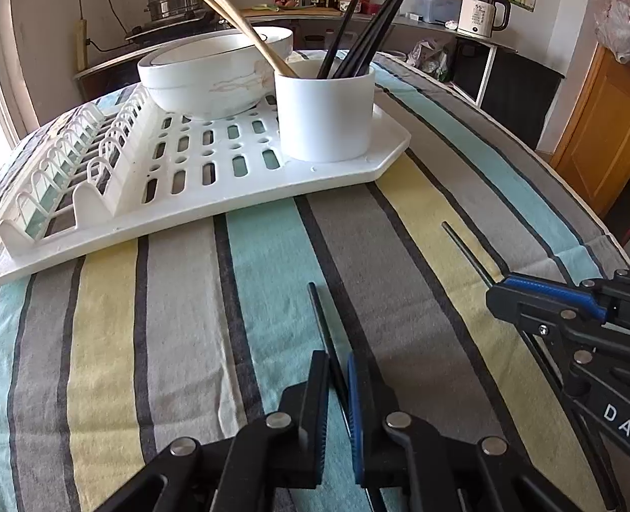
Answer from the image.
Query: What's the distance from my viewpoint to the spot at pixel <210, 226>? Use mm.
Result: roughly 181 millimetres
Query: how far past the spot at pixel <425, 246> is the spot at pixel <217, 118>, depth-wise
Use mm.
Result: roughly 99 millimetres
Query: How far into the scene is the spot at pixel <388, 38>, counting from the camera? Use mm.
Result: roughly 1305 millimetres
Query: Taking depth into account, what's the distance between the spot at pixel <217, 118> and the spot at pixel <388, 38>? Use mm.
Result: roughly 1519 millimetres
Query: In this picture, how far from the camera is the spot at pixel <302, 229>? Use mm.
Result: roughly 179 millimetres
